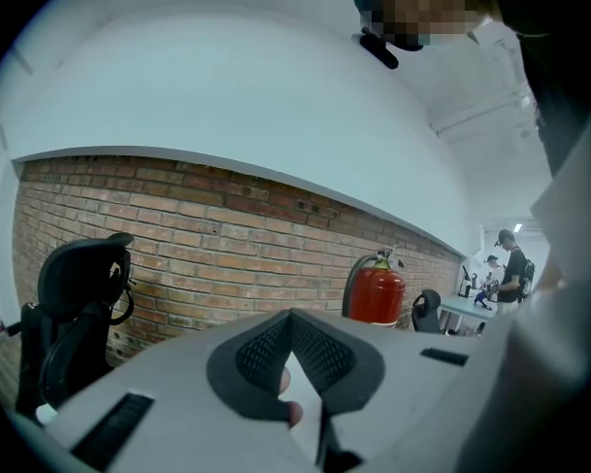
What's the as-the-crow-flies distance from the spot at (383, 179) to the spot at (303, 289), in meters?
Roughly 0.678 meters

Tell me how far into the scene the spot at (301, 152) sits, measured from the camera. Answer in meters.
Roughly 0.498 meters

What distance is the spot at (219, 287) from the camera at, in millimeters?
Roughly 530 millimeters

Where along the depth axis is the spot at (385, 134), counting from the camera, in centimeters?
Roughly 67.8 centimeters

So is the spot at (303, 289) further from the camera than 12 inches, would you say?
Yes

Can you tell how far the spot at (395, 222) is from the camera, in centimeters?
Roughly 82.3 centimeters

